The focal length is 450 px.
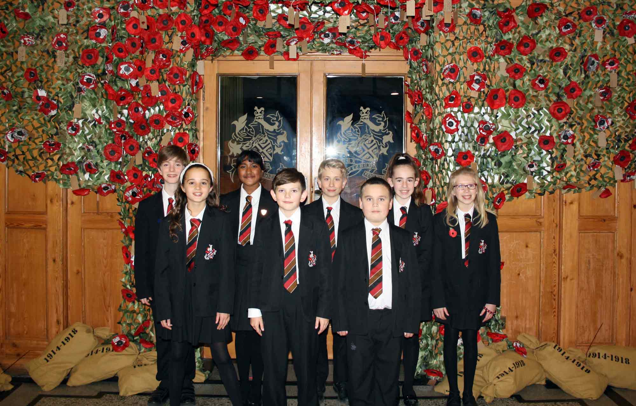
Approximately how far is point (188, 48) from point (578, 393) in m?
3.41

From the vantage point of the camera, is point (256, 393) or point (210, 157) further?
point (210, 157)

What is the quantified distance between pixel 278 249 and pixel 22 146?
2215 mm

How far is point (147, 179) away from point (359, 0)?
1909 mm

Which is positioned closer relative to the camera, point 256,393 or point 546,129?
point 256,393

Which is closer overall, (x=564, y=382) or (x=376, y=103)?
(x=564, y=382)

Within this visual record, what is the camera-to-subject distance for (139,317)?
3.15m

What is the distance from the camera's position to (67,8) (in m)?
3.13

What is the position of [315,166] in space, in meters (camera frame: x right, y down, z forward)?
(-0.02, -0.28, 3.47)

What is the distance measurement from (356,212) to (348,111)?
1.09 m

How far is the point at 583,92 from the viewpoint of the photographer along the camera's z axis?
10.4 ft

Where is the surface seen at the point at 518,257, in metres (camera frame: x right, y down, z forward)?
(1.47, 0.40, 3.30)

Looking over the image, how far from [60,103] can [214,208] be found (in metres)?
1.60

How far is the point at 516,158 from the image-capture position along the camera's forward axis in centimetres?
314

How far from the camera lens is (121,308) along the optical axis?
3137 millimetres

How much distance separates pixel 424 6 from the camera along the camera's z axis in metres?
3.02

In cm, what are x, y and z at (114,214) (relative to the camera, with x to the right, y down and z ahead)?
(-150, 8, 332)

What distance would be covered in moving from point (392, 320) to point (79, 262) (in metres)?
2.37

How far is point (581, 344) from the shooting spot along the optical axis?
3.34 m

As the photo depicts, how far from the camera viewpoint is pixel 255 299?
2344 millimetres

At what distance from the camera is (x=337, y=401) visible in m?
2.81
